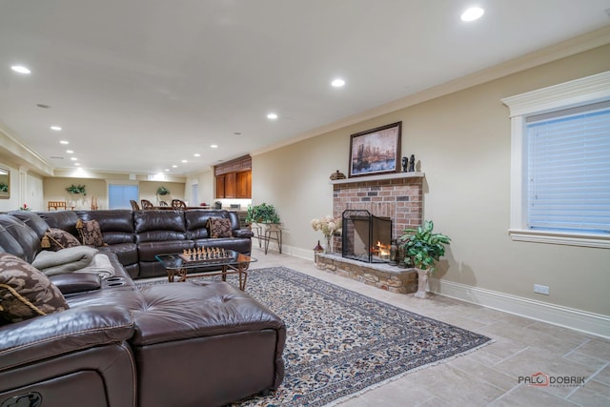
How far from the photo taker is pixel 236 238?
5.33m

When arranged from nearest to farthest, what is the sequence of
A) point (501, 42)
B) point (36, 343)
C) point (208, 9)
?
point (36, 343)
point (208, 9)
point (501, 42)

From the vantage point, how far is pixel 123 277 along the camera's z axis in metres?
2.60

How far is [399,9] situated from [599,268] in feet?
8.87

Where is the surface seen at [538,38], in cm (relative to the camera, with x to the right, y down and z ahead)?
(204, -144, 263)

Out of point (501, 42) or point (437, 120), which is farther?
point (437, 120)

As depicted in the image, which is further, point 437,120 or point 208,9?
point 437,120

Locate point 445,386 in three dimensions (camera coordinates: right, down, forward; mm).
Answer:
(859, 1119, 1837)

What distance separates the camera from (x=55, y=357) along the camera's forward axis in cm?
108

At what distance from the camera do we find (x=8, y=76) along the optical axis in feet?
11.0

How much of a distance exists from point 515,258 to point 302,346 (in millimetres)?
2348

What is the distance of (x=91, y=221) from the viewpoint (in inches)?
173

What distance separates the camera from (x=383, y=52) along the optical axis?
287 cm

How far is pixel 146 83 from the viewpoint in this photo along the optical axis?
11.7ft

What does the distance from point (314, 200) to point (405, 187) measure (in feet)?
7.13

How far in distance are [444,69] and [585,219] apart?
1.95m

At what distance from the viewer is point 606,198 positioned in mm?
2564

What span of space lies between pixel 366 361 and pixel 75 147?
8.40m

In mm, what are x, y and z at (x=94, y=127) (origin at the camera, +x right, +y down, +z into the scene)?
(-3882, -1408, 5551)

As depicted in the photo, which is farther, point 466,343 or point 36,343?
point 466,343

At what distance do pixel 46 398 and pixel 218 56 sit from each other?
2.84 metres

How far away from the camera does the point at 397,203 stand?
163 inches

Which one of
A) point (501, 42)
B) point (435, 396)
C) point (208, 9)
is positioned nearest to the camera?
point (435, 396)
